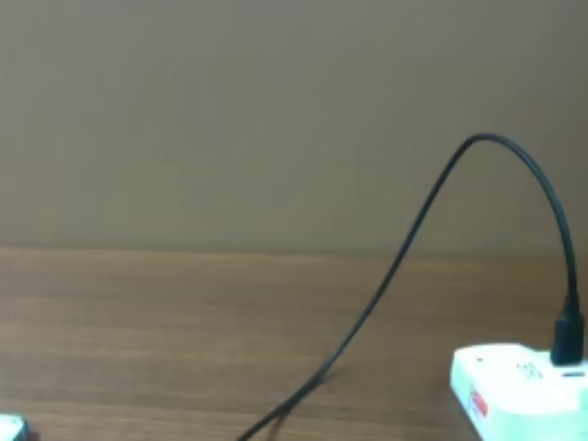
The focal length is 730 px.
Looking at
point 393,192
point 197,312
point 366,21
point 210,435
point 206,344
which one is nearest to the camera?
point 210,435

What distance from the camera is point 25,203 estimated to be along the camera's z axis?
2.119 feet

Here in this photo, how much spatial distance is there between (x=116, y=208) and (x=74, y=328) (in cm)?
15.5

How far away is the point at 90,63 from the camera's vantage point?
0.600 metres

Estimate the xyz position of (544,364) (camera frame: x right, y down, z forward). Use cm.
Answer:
(12.7, 7.3, 36.8)

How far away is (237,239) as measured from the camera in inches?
25.60

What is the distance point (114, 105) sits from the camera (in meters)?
0.611

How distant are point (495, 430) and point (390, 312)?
196mm

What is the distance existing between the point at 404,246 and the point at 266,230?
0.122m

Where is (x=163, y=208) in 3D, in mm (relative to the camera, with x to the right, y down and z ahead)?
(-117, -10, 643)

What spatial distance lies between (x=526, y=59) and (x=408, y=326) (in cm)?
23.5

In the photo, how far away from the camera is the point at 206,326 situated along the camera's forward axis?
1.705 feet

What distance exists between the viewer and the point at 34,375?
0.457 meters

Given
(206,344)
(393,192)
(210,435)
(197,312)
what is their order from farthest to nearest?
(393,192)
(197,312)
(206,344)
(210,435)

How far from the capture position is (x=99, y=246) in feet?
2.159

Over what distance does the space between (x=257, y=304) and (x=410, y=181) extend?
175 mm

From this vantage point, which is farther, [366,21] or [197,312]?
[366,21]

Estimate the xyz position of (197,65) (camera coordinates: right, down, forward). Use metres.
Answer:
(-0.080, -0.125, 0.597)

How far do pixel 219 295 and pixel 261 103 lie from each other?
0.536ft

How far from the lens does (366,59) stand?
59.0 cm

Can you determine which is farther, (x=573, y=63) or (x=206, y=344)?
(x=573, y=63)

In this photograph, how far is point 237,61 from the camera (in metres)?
0.595

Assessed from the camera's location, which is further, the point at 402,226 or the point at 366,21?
the point at 402,226
